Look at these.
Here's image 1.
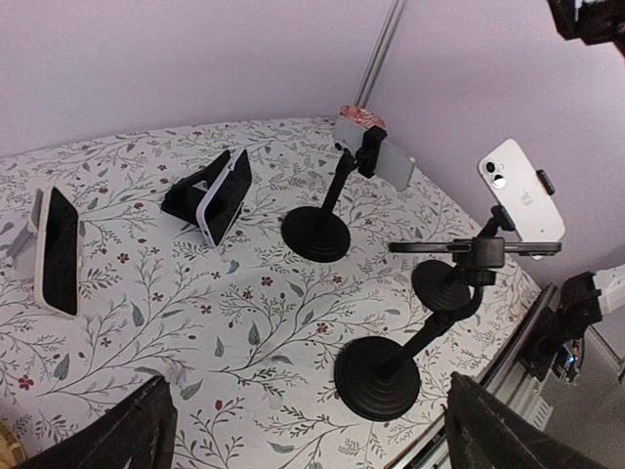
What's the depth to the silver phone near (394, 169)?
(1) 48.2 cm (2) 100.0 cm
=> 1
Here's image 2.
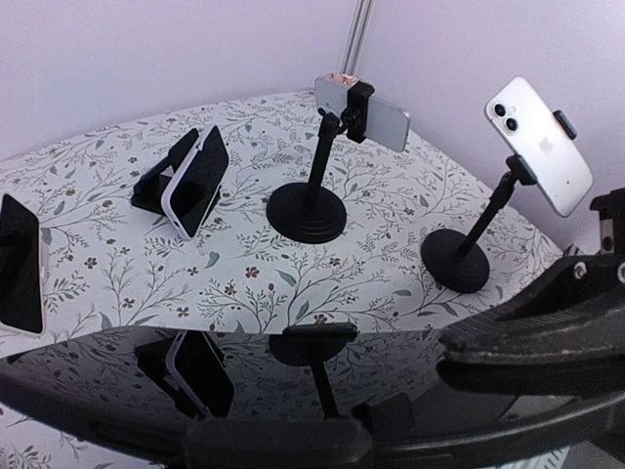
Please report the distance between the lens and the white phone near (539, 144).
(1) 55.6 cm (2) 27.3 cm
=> 2
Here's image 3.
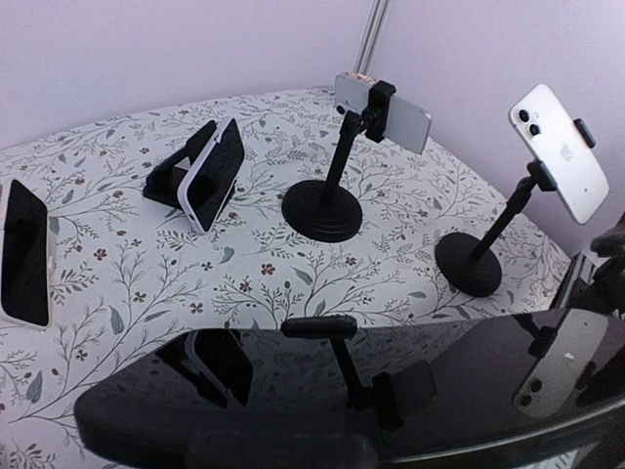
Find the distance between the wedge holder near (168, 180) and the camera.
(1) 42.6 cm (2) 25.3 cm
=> 1
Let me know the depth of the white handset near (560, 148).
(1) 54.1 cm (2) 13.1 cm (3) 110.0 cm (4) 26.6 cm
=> 4
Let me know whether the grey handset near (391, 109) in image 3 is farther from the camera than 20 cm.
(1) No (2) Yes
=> 2
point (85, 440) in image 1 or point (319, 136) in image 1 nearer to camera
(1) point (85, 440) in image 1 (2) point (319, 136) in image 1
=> 1
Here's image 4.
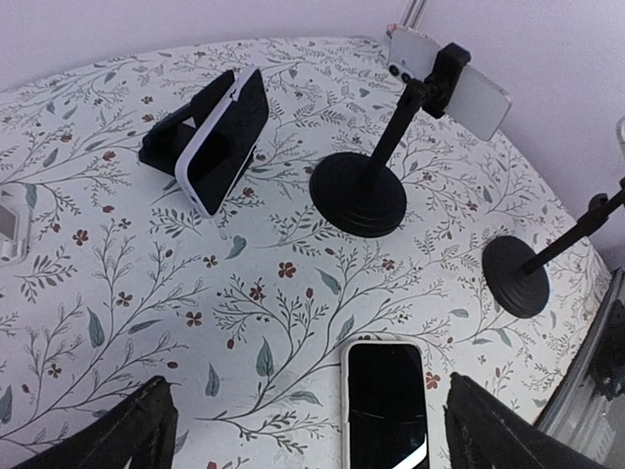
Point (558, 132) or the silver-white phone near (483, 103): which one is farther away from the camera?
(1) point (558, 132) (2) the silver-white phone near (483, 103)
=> 1
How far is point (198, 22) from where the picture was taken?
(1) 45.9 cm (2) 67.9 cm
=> 1
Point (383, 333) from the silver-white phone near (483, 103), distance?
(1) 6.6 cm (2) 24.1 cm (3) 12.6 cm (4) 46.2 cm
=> 2
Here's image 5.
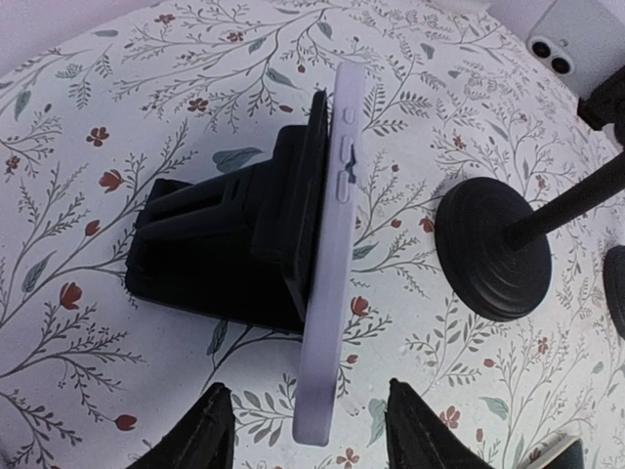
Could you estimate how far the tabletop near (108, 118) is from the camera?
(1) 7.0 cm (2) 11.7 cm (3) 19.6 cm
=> 3
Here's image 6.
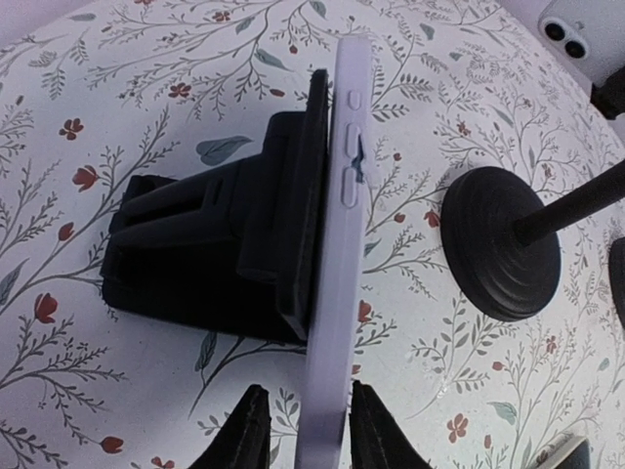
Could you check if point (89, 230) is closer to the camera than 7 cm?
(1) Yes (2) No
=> 2
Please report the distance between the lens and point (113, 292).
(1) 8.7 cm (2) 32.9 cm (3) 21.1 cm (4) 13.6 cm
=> 4
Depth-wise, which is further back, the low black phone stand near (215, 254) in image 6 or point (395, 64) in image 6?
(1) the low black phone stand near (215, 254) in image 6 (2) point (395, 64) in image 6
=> 2
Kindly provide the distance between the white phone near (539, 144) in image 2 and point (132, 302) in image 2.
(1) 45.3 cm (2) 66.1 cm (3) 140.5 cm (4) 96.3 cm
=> 1
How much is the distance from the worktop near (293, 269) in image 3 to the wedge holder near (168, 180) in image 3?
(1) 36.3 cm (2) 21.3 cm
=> 2
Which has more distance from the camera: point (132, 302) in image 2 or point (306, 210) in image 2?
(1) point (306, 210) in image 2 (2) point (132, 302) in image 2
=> 1
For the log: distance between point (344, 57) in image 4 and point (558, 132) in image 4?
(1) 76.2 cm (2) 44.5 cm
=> 2
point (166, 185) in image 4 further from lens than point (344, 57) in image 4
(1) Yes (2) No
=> 2
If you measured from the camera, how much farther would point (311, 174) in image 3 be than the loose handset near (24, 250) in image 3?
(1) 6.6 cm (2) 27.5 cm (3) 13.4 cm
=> 2
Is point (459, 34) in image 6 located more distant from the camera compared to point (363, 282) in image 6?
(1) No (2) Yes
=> 2
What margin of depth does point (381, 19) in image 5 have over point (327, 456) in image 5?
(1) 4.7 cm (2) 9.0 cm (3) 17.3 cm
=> 3
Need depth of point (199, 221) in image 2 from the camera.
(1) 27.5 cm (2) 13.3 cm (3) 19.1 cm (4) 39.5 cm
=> 4
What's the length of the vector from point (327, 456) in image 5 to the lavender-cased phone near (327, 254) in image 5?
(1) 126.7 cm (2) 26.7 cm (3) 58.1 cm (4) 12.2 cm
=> 4
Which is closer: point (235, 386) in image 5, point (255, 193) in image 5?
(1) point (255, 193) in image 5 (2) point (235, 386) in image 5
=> 1
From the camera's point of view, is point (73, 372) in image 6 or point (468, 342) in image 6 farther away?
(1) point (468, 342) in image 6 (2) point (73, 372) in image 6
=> 1
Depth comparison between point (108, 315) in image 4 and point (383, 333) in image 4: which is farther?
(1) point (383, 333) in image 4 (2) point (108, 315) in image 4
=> 1
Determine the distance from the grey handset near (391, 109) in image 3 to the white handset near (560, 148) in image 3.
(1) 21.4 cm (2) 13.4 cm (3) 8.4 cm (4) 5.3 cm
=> 1
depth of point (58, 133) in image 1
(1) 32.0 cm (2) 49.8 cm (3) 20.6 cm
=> 2
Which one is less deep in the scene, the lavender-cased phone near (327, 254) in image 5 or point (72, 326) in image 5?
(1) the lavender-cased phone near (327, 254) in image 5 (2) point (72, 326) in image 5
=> 1
